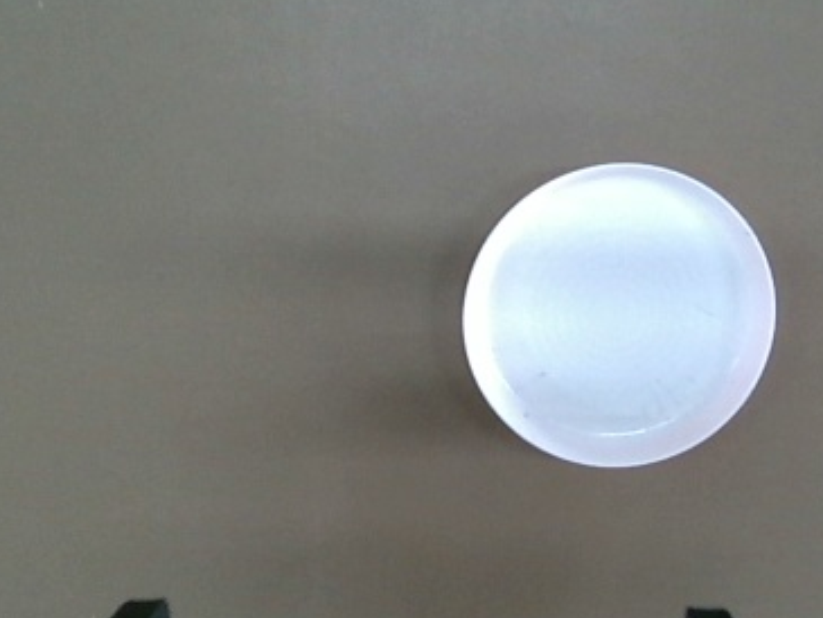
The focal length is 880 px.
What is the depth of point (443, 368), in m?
0.540
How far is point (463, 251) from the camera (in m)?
0.524
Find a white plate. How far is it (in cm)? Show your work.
Location: (618, 307)
Endpoints: (463, 315), (774, 315)
Apparent span = 774 - 463 = 311 px
Real span ≈ 18.5 cm
Distance = focal length * real span / apparent span = 880 * 18.5 / 311 = 52.3 cm
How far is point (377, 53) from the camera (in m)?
0.498
